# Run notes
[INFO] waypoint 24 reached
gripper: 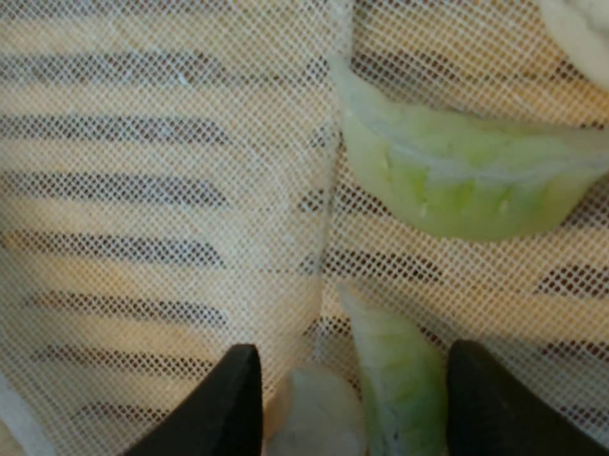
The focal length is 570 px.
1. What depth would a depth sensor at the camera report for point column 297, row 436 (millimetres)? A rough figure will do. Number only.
110
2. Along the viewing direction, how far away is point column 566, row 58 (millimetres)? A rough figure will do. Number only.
101
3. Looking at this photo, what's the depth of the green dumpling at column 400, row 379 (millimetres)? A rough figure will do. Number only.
108
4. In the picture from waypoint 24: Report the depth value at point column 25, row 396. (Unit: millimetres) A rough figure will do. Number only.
143
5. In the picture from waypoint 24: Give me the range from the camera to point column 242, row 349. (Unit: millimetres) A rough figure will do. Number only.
112
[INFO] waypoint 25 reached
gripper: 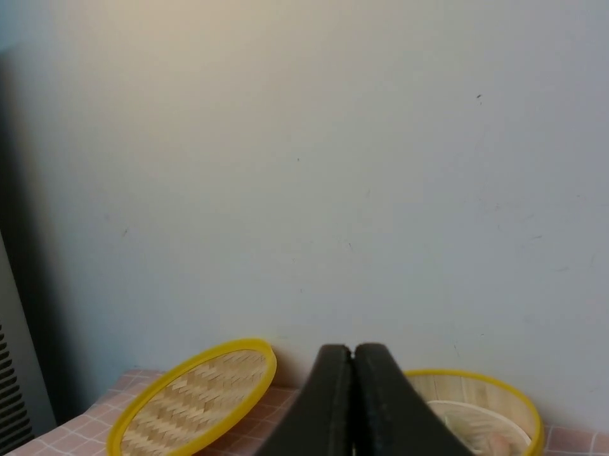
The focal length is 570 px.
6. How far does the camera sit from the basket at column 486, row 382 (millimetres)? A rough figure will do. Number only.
661
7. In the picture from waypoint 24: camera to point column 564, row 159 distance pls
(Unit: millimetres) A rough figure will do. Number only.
94
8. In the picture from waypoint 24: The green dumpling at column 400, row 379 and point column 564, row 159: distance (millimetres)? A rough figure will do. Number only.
49
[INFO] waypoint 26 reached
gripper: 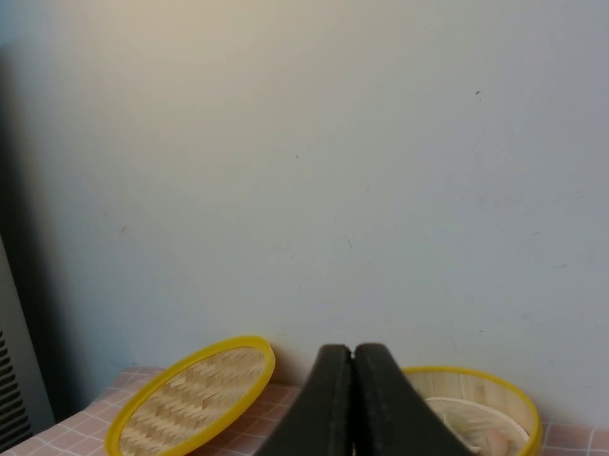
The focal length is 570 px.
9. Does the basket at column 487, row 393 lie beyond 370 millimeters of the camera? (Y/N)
Y
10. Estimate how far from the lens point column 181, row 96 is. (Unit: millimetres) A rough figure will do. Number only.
764
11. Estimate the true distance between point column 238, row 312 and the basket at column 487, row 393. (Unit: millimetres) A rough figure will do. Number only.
362
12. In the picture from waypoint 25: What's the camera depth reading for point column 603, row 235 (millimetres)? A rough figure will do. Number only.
554
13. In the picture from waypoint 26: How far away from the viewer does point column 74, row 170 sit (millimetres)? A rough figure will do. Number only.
923
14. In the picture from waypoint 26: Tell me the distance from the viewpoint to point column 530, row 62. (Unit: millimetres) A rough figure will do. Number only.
532
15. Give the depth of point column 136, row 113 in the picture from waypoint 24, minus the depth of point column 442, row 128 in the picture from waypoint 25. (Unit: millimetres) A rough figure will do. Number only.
-472
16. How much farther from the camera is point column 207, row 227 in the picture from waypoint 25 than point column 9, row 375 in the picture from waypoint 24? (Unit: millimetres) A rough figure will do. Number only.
673
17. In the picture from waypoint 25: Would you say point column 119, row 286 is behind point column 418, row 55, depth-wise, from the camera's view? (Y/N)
Y
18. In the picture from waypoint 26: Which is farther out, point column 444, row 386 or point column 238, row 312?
point column 238, row 312
